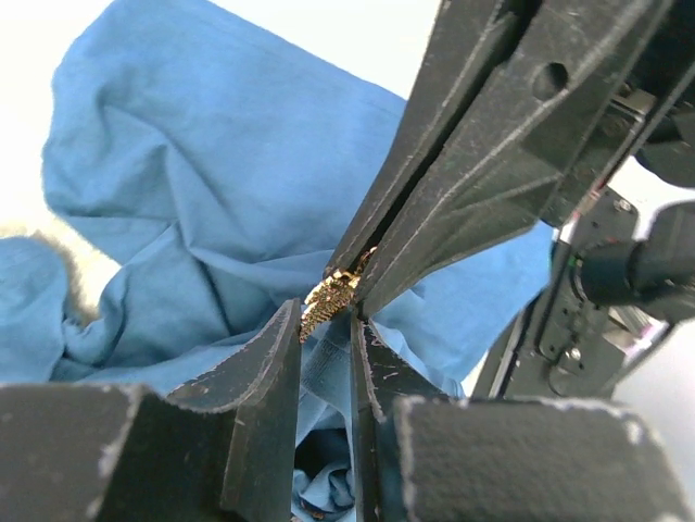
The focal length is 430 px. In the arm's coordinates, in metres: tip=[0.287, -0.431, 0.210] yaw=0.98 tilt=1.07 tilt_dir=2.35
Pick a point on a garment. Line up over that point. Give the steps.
Garment: pixel (213, 154)
Spot straight below the gripper: (329, 314)
Offset right in the picture ≈ -0.040 m
Offset up in the picture ≈ 0.125 m
Picture right, in the arm's axes = (cos(yaw), sin(yaw)) = (cos(0.98), sin(0.98)) = (0.557, 0.830)
Picture up, in the arm's axes = (-sin(yaw), cos(yaw)) = (-0.830, 0.557)
Move = offset right · picture right + offset up · picture up = -0.040 · (0.557, 0.830) + 0.125 · (-0.830, 0.557) = (-0.126, 0.036) m
Target = tip + move = (0.287, -0.431) + (-0.126, 0.036) = (0.161, -0.395) m
Distance to move = √((-0.126)² + 0.036²) = 0.131 m
Already lined up (within 0.02 m)? 0.131 ≥ 0.02, so no
